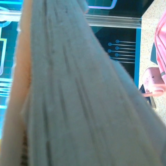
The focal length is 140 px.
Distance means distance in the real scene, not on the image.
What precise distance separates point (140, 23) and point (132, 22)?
0.045 m

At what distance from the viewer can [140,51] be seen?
25.48 inches

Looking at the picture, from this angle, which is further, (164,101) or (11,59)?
(11,59)

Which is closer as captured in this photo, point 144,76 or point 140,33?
point 144,76

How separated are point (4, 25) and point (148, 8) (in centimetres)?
73.2

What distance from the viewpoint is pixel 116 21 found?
2.357 ft

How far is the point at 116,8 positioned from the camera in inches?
25.64

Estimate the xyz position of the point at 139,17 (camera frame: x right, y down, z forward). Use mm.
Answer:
(287, -334, 703)

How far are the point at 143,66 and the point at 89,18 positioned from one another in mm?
372

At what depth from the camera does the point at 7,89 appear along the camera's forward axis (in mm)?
697

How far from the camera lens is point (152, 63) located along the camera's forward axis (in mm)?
523

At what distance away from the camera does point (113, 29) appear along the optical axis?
742 mm

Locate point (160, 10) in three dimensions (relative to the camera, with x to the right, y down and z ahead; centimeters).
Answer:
(27.8, -25.7, 49.6)

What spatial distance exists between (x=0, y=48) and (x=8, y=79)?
0.583ft

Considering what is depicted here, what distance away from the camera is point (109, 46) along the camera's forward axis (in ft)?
2.409

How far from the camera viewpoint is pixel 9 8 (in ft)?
2.293

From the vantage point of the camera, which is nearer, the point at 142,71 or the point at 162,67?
the point at 162,67
